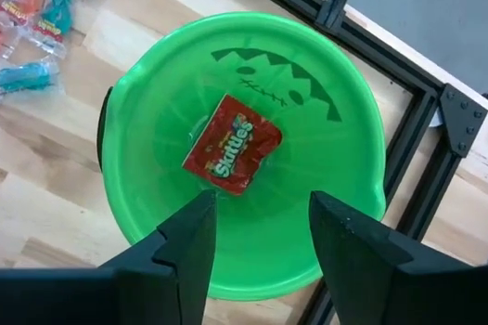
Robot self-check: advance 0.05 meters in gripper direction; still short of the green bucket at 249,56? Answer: Yes
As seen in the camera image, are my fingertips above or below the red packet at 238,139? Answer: Below
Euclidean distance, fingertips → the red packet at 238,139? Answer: 0.186 meters
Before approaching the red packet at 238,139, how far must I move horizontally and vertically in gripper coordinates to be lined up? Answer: Left 0.014 meters and down 0.032 meters
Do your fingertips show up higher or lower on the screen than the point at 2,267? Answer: Higher
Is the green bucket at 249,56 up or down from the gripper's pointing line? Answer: Up
